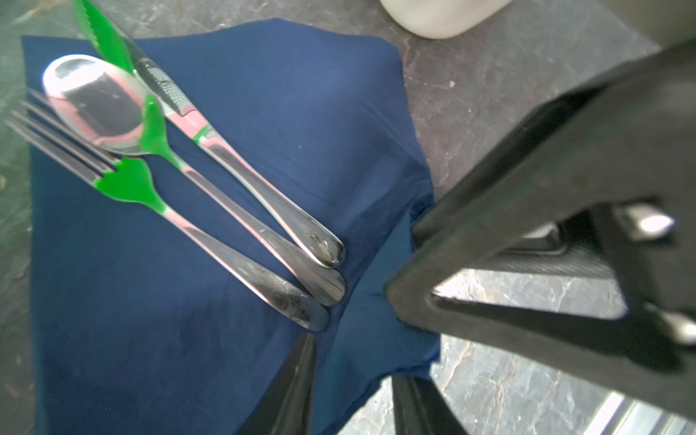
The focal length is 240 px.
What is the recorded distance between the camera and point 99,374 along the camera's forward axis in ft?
0.352

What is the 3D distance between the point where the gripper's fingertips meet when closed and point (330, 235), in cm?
5.7

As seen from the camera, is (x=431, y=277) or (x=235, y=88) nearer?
(x=431, y=277)

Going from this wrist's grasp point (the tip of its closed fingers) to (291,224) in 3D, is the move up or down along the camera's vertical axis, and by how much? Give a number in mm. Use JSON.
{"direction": "up", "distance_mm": 44}

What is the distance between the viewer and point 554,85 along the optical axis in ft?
0.604

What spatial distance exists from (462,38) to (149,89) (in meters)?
0.196

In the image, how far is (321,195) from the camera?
0.136 m

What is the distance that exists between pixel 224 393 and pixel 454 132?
189 mm

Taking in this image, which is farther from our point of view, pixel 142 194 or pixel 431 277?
pixel 142 194

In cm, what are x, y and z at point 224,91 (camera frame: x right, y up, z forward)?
(-7.0, 6.1, 13.2)

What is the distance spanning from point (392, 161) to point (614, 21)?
9.48 inches

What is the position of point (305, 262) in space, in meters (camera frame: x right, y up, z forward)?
(-0.025, -0.026, 0.131)

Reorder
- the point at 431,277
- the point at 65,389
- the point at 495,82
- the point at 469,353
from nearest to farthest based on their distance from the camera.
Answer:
1. the point at 431,277
2. the point at 65,389
3. the point at 469,353
4. the point at 495,82

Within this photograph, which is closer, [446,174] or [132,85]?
[132,85]

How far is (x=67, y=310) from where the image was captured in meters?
0.109

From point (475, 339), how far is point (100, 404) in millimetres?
156

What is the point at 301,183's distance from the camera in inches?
5.30

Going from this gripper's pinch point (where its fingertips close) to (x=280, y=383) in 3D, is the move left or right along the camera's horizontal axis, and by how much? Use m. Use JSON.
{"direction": "left", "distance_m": 0.019}

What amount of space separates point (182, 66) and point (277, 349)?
0.148 meters

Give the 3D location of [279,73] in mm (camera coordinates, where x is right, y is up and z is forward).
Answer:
(-42, 73, 139)

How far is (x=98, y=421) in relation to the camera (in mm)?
105

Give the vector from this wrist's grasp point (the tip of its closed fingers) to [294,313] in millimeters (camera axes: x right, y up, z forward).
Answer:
(-29, 1, 32)

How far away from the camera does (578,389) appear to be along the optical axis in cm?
15.8

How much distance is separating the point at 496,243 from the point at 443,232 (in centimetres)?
1.4

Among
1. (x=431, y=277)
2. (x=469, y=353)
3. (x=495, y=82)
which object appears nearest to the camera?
(x=431, y=277)

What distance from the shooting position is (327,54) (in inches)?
5.80

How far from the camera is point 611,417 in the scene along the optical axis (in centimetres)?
16.0
